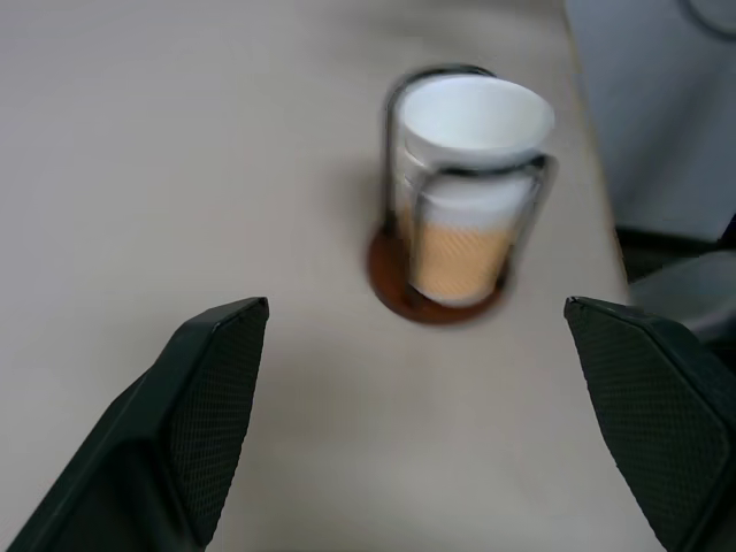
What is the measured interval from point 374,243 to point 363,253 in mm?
11

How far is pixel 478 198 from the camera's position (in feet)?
0.696

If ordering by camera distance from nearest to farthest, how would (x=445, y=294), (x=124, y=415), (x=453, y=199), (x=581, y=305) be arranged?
(x=124, y=415), (x=581, y=305), (x=453, y=199), (x=445, y=294)

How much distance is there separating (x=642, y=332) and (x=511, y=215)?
0.514ft

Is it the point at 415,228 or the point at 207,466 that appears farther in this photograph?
the point at 415,228

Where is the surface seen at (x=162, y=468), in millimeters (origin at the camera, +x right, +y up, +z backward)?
(-27, -25, -59)

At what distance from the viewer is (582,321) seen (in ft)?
0.320

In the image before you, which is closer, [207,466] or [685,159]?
[207,466]

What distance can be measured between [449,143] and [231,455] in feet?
0.592

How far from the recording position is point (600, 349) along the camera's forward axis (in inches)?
3.52

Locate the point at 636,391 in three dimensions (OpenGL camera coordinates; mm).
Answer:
(46, -19, -77)

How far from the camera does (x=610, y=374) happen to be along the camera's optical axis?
3.37 inches

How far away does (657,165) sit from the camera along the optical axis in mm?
958

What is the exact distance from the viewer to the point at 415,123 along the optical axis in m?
0.221

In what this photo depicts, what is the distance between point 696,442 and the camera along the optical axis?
0.063 m

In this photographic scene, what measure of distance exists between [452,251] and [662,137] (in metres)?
0.920

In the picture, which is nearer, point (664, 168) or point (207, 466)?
point (207, 466)

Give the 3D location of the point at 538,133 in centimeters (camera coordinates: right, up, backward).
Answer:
(7.9, 6.7, -20.8)

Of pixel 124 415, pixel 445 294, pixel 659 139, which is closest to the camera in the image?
pixel 124 415

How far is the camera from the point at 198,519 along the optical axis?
0.066 m

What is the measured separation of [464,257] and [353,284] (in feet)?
0.310

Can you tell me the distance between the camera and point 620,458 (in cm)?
8.2

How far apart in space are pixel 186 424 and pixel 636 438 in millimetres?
73
